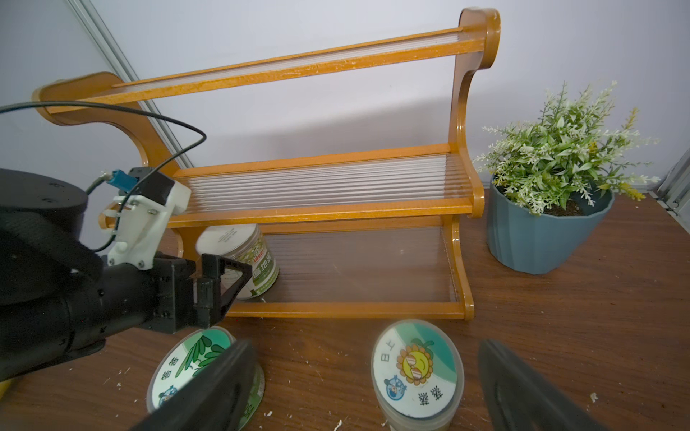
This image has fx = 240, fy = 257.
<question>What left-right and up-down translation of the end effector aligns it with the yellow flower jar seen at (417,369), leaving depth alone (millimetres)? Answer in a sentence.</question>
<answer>Go 56 mm to the right and 131 mm down.</answer>
